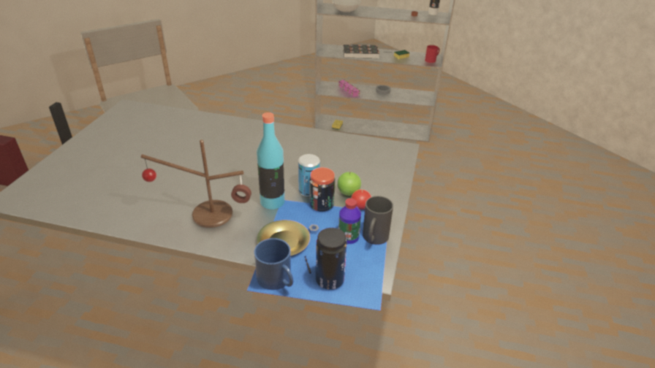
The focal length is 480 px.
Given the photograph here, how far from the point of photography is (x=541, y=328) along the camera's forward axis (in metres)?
2.108

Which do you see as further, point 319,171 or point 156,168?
point 156,168

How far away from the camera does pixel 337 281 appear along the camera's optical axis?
3.914 feet

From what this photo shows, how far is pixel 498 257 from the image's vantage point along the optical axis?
2450mm

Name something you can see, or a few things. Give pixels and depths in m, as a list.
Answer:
- plate (286, 233): 1.368 m
- mug (377, 221): 1.294 m
- jar (330, 258): 1.138 m
- can (305, 171): 1.453 m

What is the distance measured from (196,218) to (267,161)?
0.891 ft

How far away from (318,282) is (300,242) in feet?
0.525

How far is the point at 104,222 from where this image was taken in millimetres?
1392

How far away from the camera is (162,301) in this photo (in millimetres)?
2167

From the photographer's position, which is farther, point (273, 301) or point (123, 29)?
point (123, 29)

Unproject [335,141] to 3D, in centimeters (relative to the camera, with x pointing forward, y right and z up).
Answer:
(178.2, 3.1, 15.9)

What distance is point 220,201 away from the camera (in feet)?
4.796

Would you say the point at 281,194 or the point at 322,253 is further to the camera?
the point at 281,194

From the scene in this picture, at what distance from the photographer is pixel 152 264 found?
2.346 m

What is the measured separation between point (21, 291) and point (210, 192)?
1.418 m

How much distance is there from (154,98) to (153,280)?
1.070 metres

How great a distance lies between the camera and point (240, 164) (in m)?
1.645

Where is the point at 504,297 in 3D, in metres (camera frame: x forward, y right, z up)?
(2.240, 0.823, -0.530)
